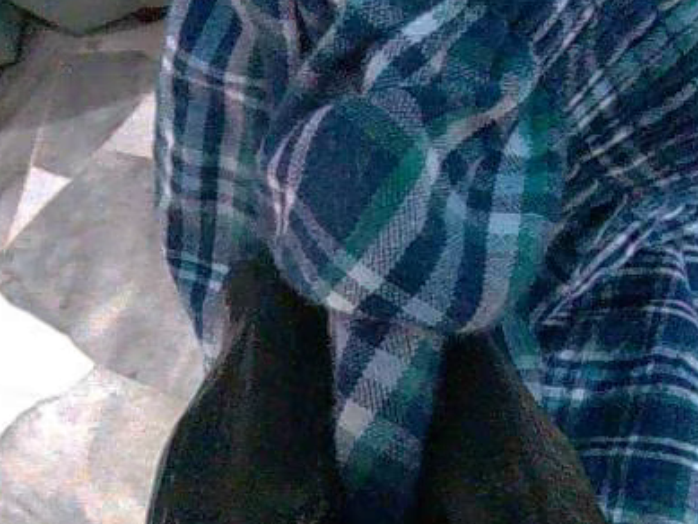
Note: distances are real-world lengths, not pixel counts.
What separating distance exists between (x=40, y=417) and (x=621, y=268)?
0.93 m

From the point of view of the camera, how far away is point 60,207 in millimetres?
1027

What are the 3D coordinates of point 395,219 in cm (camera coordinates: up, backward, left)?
(0.4, -6.1, -0.4)

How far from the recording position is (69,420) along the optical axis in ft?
2.97

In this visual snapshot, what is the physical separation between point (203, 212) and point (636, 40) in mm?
70

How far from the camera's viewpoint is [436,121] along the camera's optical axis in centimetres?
7.2

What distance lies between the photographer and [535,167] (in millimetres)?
79

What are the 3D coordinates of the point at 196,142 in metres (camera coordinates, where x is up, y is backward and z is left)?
(0.019, -0.113, 0.024)

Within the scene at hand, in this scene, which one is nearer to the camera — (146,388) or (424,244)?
(424,244)

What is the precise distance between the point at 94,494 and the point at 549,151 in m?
0.89

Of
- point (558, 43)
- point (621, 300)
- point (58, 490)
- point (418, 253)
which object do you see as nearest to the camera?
point (418, 253)

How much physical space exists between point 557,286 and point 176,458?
0.08m

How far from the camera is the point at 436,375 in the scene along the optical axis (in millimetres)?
65

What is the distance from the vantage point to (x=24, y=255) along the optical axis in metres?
1.02

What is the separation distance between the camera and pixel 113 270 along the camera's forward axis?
3.128ft

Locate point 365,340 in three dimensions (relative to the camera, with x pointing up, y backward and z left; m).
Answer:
(-0.007, -0.063, -0.001)

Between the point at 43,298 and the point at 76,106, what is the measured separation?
0.31m

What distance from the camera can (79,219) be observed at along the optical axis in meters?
1.00

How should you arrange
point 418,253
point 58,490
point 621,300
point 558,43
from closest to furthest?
point 418,253 < point 558,43 < point 621,300 < point 58,490

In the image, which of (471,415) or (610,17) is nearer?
(471,415)

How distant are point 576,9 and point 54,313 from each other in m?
0.98

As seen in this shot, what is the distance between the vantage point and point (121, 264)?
95.3cm

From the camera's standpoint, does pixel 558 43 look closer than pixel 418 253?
No
